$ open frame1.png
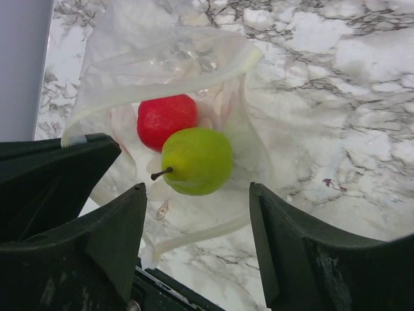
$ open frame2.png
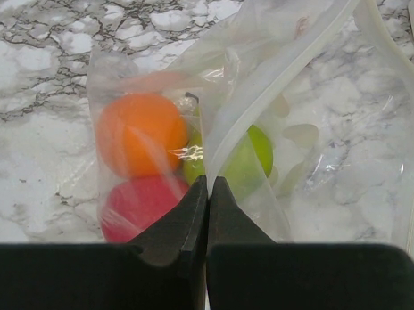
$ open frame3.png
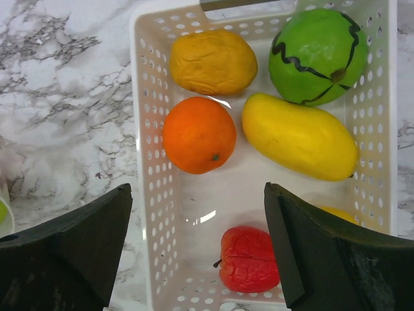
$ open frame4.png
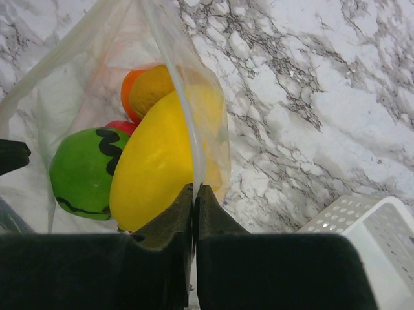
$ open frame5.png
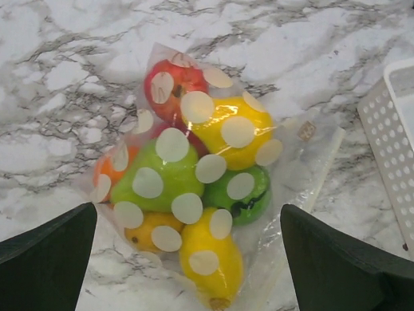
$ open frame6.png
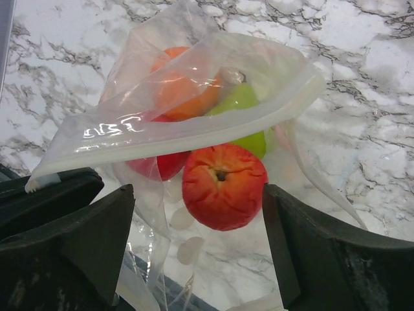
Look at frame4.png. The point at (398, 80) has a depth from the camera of 37.5 centimeters.
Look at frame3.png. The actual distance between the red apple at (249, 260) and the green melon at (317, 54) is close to 18.6 centimeters.
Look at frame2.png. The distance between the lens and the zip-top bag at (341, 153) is 34.7 centimeters.
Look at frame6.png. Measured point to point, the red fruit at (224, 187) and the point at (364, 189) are 16.9 centimeters apart.
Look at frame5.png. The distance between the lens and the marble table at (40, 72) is 43.2 centimeters.
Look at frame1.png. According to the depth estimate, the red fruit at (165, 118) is 27.2 centimeters from the camera.
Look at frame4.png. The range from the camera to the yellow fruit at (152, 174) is 15.9 centimeters.
